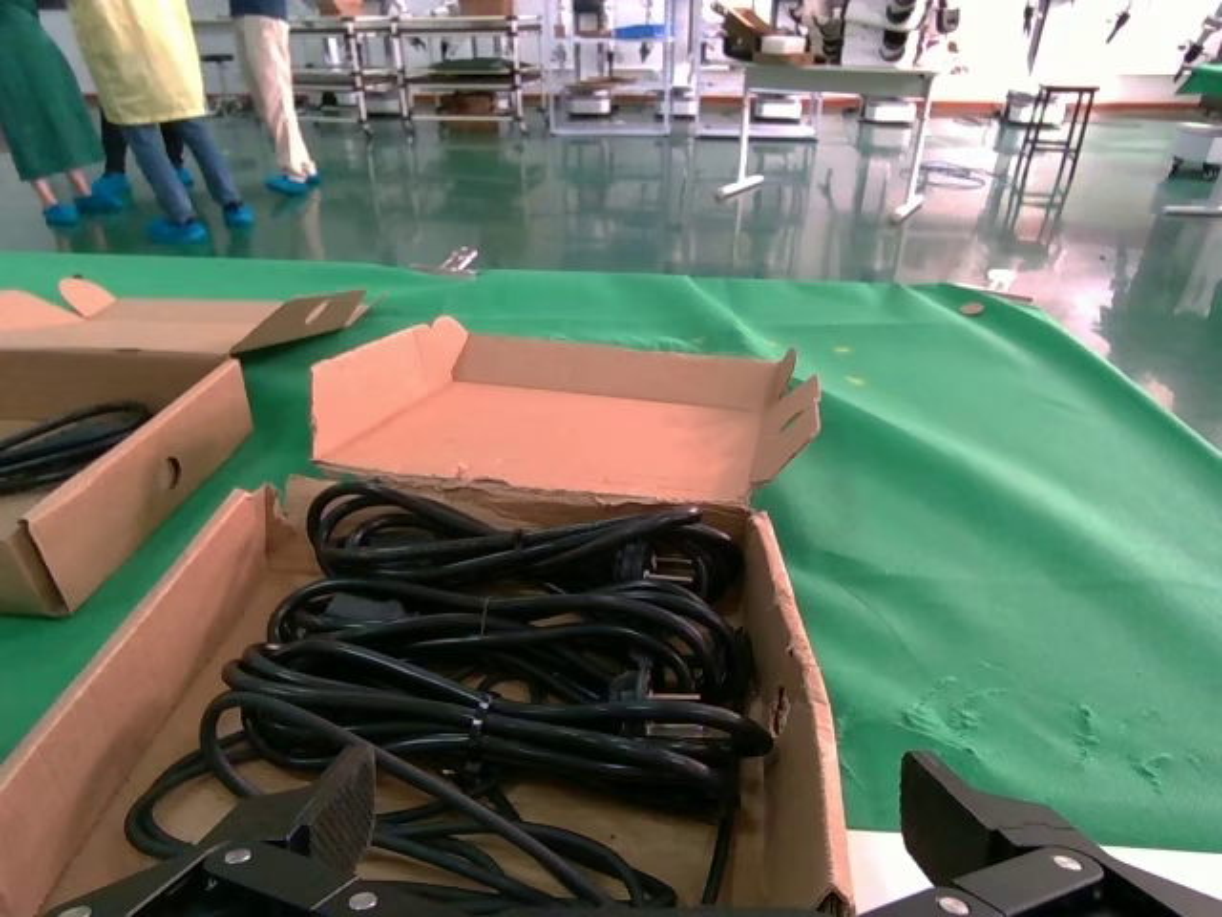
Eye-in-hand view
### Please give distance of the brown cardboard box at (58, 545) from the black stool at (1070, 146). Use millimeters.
Around 4796 mm.

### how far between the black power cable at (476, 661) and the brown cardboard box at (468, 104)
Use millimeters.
About 5210 mm apart.

